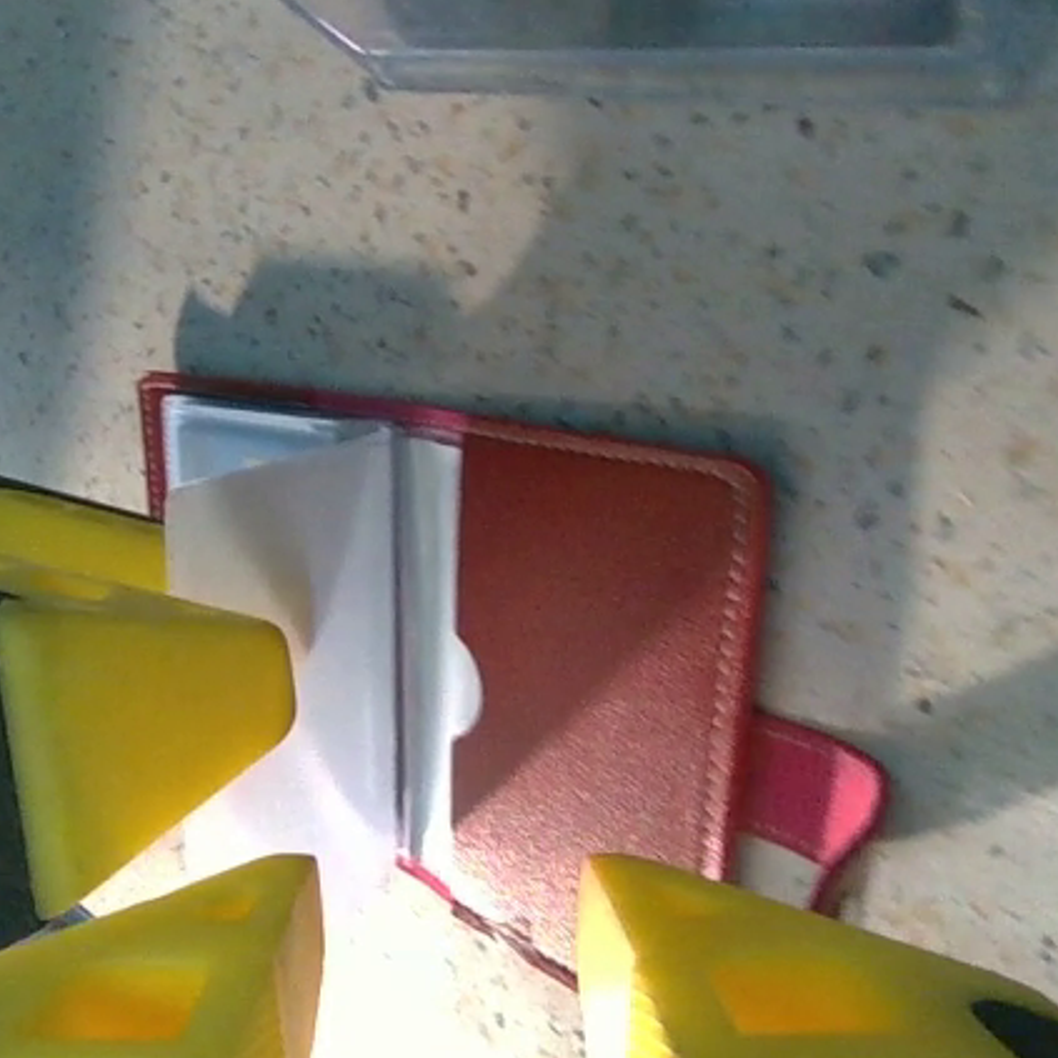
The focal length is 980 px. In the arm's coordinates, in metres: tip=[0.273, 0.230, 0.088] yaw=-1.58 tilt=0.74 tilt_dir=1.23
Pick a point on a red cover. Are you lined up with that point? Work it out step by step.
Red cover: pixel (611, 556)
Going straight down, the gripper lands at: (764, 683)
Offset right in the image ≈ -0.026 m
Offset up in the image ≈ 0.016 m
Image right, in the arm's axes = (cos(yaw), sin(yaw)) = (cos(-1.58), sin(-1.58)) = (-0.009, -1.000)
Image up, in the arm's axes = (-sin(yaw), cos(yaw)) = (1.000, -0.009)
Move = offset right × image right + offset up × image up = -0.026 × (-0.009, -1.000) + 0.016 × (1.000, -0.009) = (0.016, 0.026) m
New position = tip + move = (0.273, 0.230) + (0.016, 0.026) = (0.289, 0.256) m
Distance to move = √(0.016² + 0.026²) = 0.031 m
Lined up (within 0.02 m)? 0.031 ≥ 0.02, so no
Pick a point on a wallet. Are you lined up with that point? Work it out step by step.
Wallet: pixel (516, 606)
Going straight down, the gripper lands at: (764, 683)
Offset right in the image ≈ -0.046 m
Offset up in the image ≈ 0.004 m
Image right, in the arm's axes = (cos(yaw), sin(yaw)) = (cos(-1.58), sin(-1.58)) = (-0.009, -1.000)
Image up, in the arm's axes = (-sin(yaw), cos(yaw)) = (1.000, -0.009)
Move = offset right × image right + offset up × image up = -0.046 × (-0.009, -1.000) + 0.004 × (1.000, -0.009) = (0.004, 0.046) m
New position = tip + move = (0.273, 0.230) + (0.004, 0.046) = (0.277, 0.276) m
Distance to move = √(0.004² + 0.046²) = 0.046 m
Lined up (within 0.02 m)? 0.046 ≥ 0.02, so no
